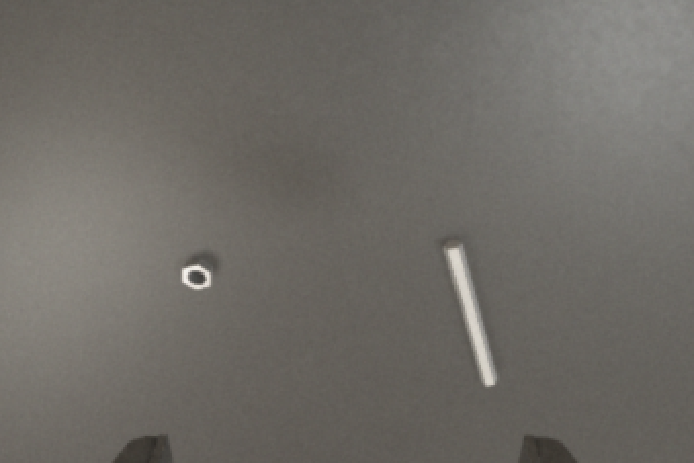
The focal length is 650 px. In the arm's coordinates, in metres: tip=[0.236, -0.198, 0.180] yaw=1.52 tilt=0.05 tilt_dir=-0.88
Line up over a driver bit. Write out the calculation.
Driver bit: pixel (469, 310)
Going straight down, the gripper lands at: (358, 216)
Gap right in the image ≈ 0.043 m
Gap up in the image ≈ -0.037 m
Image right, in the arm's axes = (cos(yaw), sin(yaw)) = (cos(1.52), sin(1.52)) = (0.051, 0.999)
Image up, in the arm's axes = (-sin(yaw), cos(yaw)) = (-0.999, 0.051)
Move = gap right × image right + gap up × image up = 0.043 × (0.051, 0.999) + (-0.037) × (-0.999, 0.051) = (0.039, 0.041) m
Target = tip + move = (0.236, -0.198) + (0.039, 0.041) = (0.275, -0.157) m
Distance to move = √(0.039² + 0.041²) = 0.057 m
Lined up already (within 0.02 m)? 0.057 ≥ 0.02, so no
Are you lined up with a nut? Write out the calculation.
Nut: pixel (195, 279)
Going straight down, the gripper lands at: (358, 216)
Gap right in the image ≈ -0.060 m
Gap up in the image ≈ -0.028 m
Image right, in the arm's axes = (cos(yaw), sin(yaw)) = (cos(1.52), sin(1.52)) = (0.051, 0.999)
Image up, in the arm's axes = (-sin(yaw), cos(yaw)) = (-0.999, 0.051)
Move = gap right × image right + gap up × image up = -0.060 × (0.051, 0.999) + (-0.028) × (-0.999, 0.051) = (0.025, -0.061) m
Target = tip + move = (0.236, -0.198) + (0.025, -0.061) = (0.261, -0.259) m
Distance to move = √(0.025² + (-0.061)²) = 0.066 m
Lined up (within 0.02 m)? 0.066 ≥ 0.02, so no
